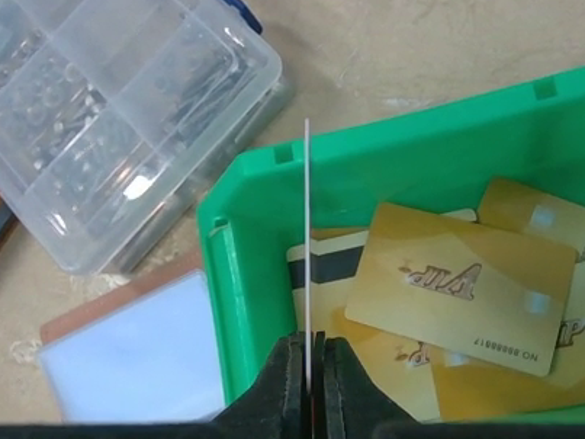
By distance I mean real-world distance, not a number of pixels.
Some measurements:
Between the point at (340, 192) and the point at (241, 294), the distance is 56 millimetres.
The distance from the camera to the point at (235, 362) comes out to 252 millimetres.
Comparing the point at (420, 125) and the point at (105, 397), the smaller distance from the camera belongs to the point at (420, 125).
